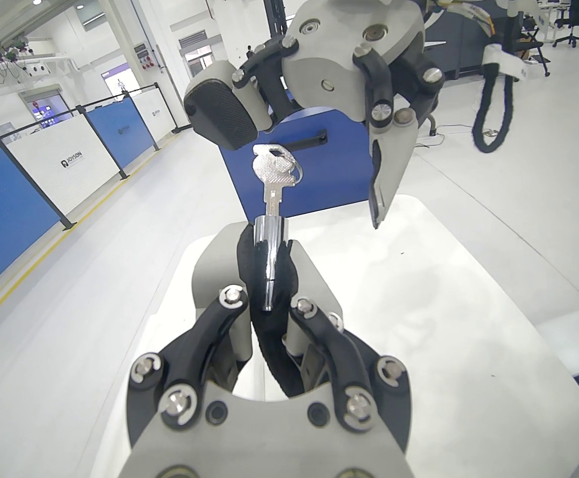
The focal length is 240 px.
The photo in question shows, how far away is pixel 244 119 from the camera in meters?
0.164

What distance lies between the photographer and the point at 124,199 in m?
2.992

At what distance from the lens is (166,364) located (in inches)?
2.63

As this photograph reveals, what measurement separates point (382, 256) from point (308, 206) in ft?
0.935

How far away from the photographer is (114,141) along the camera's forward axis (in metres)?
3.714

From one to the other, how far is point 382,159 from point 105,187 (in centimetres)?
453.3

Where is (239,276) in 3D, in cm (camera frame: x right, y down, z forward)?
(-2.1, 1.6, 10.0)

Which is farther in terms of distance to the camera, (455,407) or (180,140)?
(180,140)

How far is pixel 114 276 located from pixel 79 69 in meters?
6.078

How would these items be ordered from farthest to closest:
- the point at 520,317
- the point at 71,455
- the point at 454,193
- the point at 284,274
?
the point at 454,193 > the point at 71,455 > the point at 520,317 > the point at 284,274

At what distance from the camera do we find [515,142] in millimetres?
1875

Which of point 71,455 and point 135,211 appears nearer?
point 71,455

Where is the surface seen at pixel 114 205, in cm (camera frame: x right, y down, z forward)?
(-230.8, -45.2, 294.7)

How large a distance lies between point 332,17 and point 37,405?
5.858 ft

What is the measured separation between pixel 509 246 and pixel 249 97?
4.849 ft

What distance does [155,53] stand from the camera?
178.90 inches

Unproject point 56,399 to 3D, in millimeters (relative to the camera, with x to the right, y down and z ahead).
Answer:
(-1131, 783, 973)

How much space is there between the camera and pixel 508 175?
158.8 cm

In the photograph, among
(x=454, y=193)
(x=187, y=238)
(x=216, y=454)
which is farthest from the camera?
(x=187, y=238)

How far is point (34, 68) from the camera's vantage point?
13.100ft

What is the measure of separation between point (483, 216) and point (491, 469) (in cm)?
148.5

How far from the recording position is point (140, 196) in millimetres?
2925

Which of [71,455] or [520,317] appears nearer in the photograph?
[520,317]
